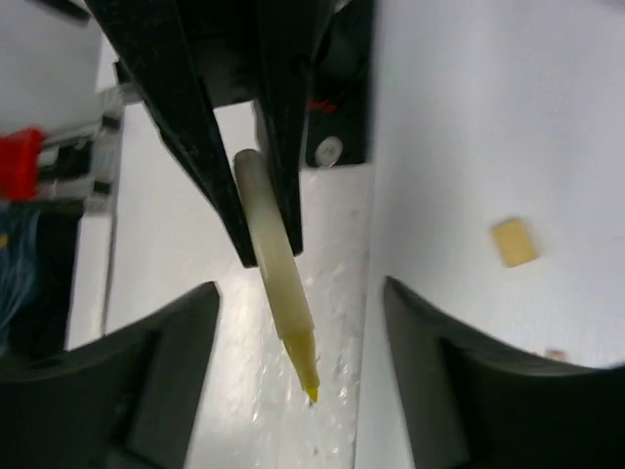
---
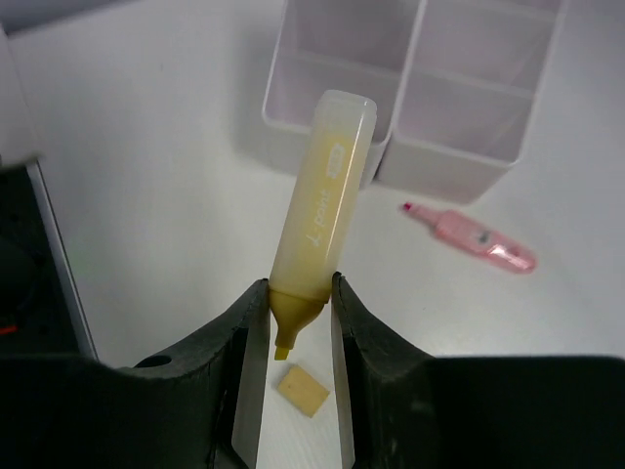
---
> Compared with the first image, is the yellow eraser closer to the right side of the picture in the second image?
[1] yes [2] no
[2]
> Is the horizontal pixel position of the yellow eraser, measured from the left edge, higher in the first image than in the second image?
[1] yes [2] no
[1]
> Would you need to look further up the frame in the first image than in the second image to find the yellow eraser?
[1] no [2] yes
[2]
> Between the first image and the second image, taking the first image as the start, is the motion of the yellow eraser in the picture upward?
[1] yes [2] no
[2]
